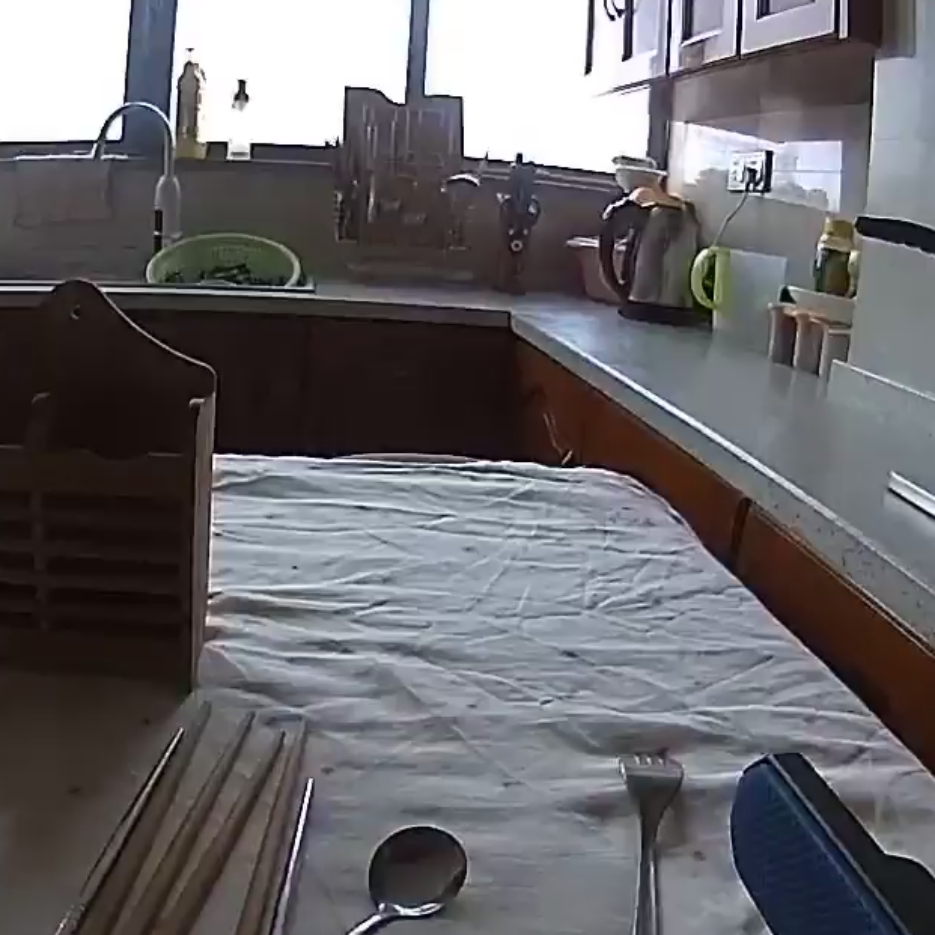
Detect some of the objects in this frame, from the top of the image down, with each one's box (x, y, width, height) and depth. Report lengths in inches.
- electric kettle: [599, 185, 107, 142], 63.4 in
- green basket: [146, 233, 158, 56], 73.4 in

